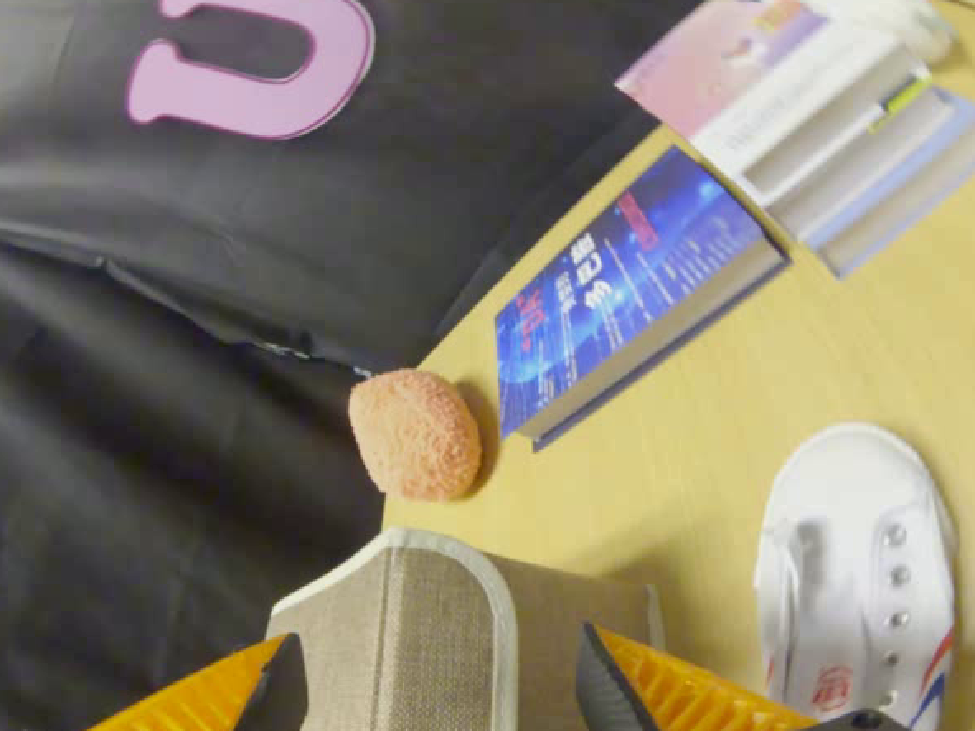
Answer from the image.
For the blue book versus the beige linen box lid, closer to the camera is the beige linen box lid.
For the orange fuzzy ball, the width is 0.12 m.
